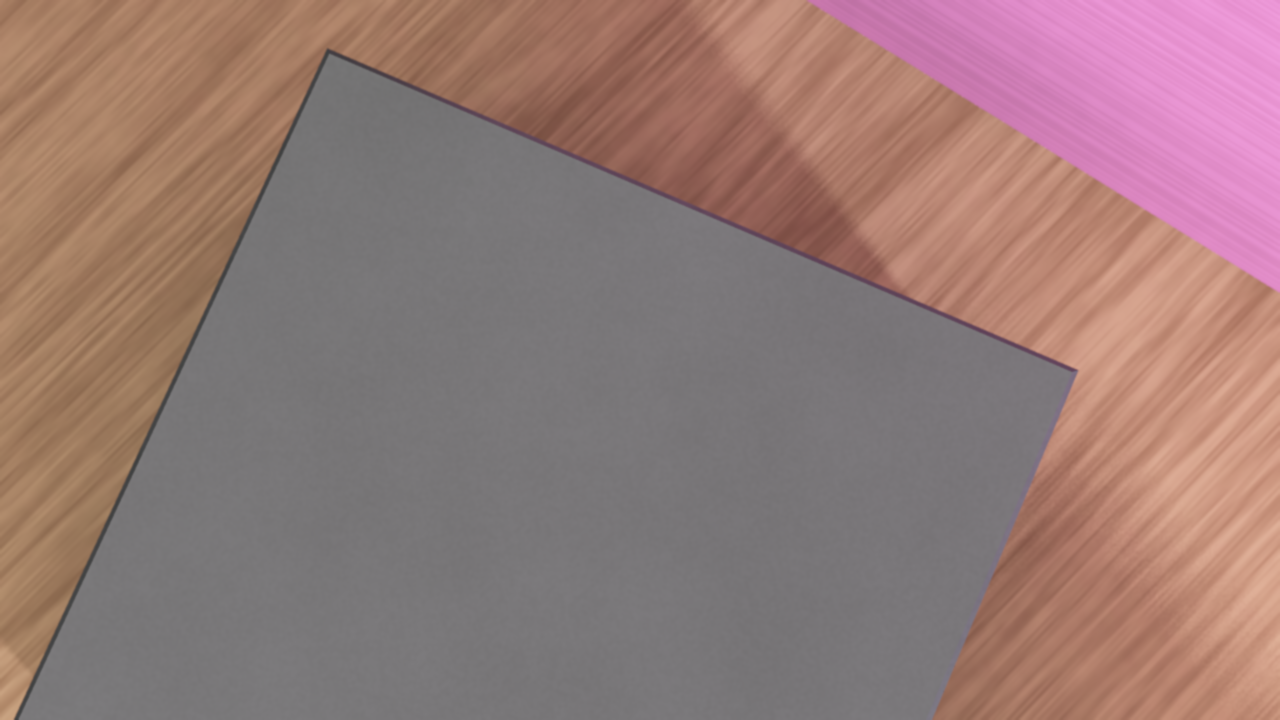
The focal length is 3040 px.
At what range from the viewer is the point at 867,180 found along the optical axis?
0.498 m

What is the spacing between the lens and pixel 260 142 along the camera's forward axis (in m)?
0.499

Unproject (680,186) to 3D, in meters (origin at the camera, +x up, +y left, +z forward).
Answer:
(0.028, -0.007, 0.498)

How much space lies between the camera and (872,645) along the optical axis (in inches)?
16.21

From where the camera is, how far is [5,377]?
0.492 m

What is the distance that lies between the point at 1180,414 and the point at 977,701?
0.188 ft

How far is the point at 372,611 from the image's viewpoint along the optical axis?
0.412 metres

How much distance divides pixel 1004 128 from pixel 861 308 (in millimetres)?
91

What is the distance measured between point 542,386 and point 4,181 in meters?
0.126

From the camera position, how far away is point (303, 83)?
0.500 metres

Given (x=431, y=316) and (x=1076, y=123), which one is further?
(x=1076, y=123)

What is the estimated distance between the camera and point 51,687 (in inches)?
16.16

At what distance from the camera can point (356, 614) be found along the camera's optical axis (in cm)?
41.2

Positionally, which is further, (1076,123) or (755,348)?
(1076,123)

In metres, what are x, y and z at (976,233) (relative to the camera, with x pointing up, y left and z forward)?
(0.021, -0.055, 0.496)

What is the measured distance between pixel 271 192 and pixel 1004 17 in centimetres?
11.2

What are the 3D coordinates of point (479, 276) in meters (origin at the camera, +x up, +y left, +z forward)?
(0.012, 0.022, 0.419)

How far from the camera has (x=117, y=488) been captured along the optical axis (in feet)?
1.606

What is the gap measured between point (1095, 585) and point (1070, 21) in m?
0.101

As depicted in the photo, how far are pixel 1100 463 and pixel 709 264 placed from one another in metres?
0.100
